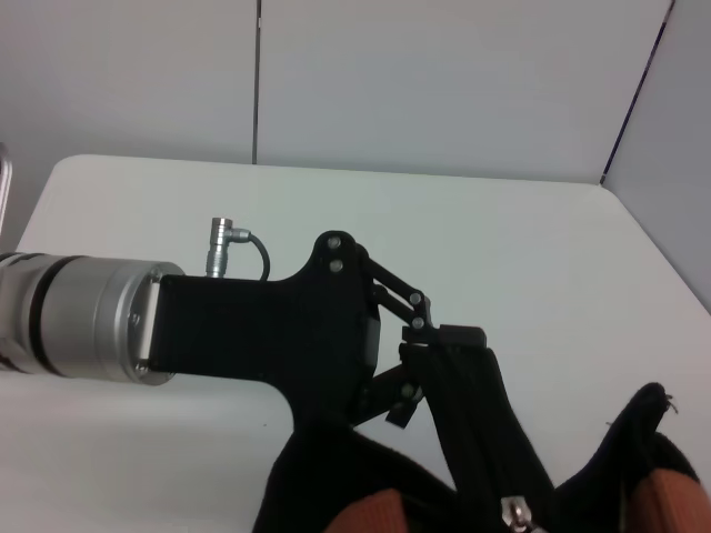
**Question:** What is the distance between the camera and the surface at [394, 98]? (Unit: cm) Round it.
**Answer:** Looks like 69 centimeters.

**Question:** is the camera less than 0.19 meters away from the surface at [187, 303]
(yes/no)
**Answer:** No.

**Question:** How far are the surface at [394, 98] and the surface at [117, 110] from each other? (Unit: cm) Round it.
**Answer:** I'd say 28 centimeters.

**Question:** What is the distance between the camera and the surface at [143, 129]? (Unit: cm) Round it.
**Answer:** Depth: 69 centimeters.

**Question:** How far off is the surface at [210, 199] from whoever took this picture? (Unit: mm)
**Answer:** I'd estimate 648 millimeters.

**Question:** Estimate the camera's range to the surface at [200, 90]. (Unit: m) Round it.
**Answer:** It's about 0.67 meters away.

